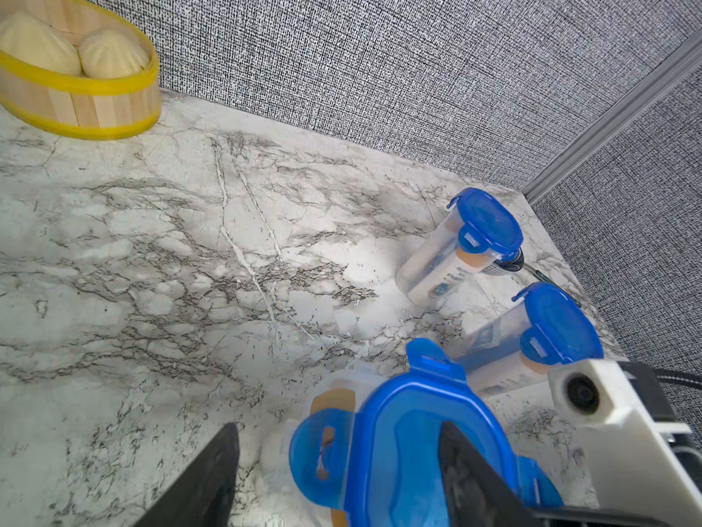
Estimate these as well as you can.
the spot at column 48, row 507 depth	17.2 cm
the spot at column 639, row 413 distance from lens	15.1 cm
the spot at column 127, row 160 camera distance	32.2 cm
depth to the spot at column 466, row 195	33.3 cm
